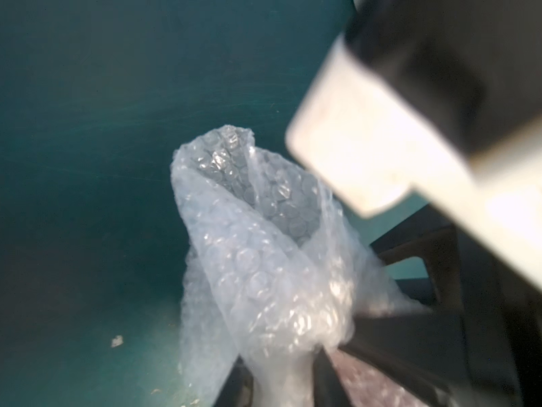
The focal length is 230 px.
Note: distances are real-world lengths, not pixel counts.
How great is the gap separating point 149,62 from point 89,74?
1.28 inches

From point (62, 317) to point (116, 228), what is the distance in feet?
0.171

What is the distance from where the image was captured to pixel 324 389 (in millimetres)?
66

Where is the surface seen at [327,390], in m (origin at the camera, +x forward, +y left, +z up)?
(0.065, -0.017, -0.051)

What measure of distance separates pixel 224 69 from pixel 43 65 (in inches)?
3.84

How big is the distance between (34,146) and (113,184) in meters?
0.040

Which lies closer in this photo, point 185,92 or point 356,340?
point 356,340

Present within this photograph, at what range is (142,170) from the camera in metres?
0.145

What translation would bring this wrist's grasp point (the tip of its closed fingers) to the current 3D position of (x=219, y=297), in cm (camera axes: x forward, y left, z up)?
(-1.0, 2.4, 2.0)

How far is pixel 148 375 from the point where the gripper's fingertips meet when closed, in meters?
0.105

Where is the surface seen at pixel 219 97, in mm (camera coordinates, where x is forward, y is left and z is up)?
(159, 35, 67)

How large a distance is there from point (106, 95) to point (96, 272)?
97mm

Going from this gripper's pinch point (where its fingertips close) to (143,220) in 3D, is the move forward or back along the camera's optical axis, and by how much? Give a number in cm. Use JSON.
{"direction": "forward", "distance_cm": 5.0}

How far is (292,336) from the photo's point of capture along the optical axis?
0.260ft

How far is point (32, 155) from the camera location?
130 millimetres

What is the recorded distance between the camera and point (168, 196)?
0.149 meters

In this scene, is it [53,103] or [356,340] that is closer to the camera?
[356,340]

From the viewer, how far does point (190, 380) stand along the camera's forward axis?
0.144 metres

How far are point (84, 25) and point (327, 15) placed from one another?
16.8cm

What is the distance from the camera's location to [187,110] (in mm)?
153

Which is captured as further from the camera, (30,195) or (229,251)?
(30,195)

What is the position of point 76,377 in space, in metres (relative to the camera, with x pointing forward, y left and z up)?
(0.132, 0.110, -0.092)

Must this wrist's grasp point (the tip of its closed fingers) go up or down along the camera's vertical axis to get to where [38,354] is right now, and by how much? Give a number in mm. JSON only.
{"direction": "down", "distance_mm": 24}

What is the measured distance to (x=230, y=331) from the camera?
0.080m

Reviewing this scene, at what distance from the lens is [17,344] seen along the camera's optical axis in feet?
0.413
